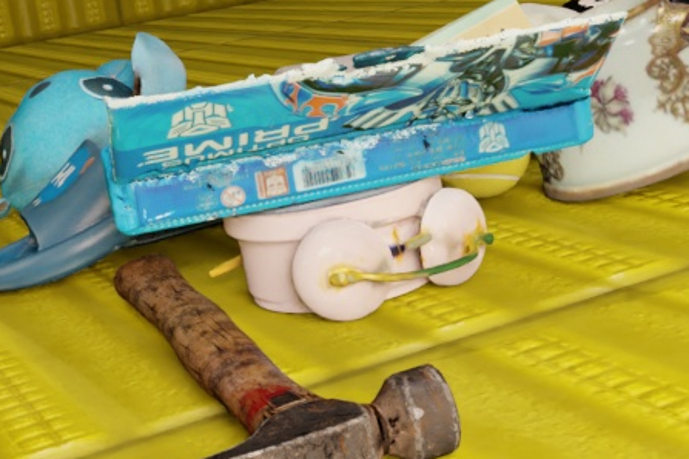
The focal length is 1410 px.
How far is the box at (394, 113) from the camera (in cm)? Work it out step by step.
Edges: (106, 173), (596, 73)
Physical size ≈ 24.4 cm
Size in pixels = √((596 - 106)² + (173 - 73)²) = 500 px
Depth = focal length · physical size / size in pixels = 1410 · 24.4 / 500 = 68.8 cm
